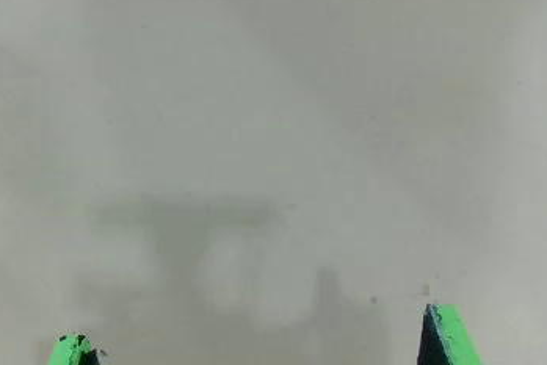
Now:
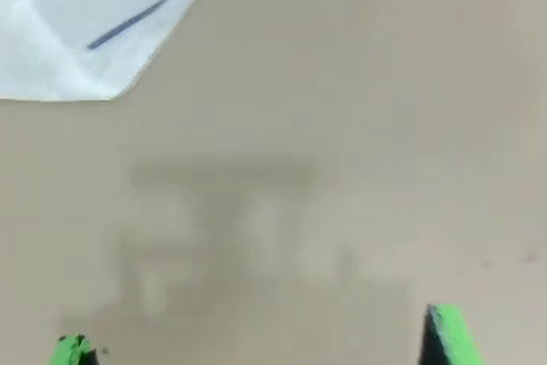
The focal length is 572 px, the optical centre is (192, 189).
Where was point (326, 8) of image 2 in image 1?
[200, 46]
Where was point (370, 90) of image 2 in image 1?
[246, 127]
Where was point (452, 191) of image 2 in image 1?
[337, 228]
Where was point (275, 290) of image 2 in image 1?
[152, 336]
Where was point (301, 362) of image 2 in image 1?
out of view
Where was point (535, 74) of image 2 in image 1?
[428, 100]
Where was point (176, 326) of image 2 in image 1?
out of view
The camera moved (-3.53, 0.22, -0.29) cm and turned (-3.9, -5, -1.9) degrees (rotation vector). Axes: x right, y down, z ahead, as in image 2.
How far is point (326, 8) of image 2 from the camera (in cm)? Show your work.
In image 1: (200, 46)
Lens distortion: too large to triangulate
Depth ≈ 25.9 cm
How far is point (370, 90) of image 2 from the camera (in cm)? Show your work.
In image 1: (246, 127)
Lens distortion: too large to triangulate
Depth ≈ 25.7 cm
